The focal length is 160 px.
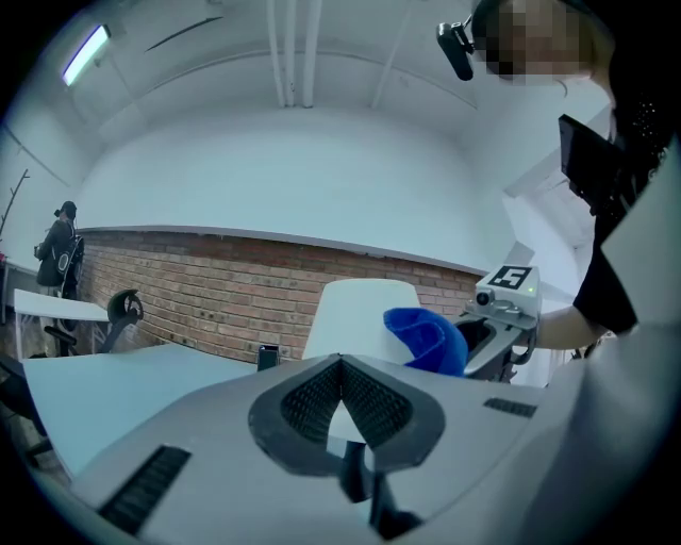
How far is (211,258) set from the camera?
0.819 meters

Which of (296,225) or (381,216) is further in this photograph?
(381,216)

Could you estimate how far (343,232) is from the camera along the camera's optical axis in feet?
2.704

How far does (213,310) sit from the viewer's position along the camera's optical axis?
0.757 metres

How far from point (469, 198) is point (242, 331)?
1948 millimetres

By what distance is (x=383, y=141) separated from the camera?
1083mm

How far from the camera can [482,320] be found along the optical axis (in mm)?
163

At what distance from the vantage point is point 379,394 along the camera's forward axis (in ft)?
0.229

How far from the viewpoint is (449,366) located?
0.337 ft

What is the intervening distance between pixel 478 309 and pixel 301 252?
85.5 cm

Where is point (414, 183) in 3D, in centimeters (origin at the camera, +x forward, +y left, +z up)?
(100.5, -53.6, 64.6)

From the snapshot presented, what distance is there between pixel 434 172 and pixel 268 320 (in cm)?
161.6

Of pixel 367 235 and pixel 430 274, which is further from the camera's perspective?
pixel 430 274

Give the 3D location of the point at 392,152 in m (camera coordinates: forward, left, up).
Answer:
(1.058, -0.412, 0.952)

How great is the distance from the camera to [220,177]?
801 mm

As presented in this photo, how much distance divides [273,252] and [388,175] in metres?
0.917

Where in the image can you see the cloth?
(426,340)

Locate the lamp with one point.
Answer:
(356, 320)
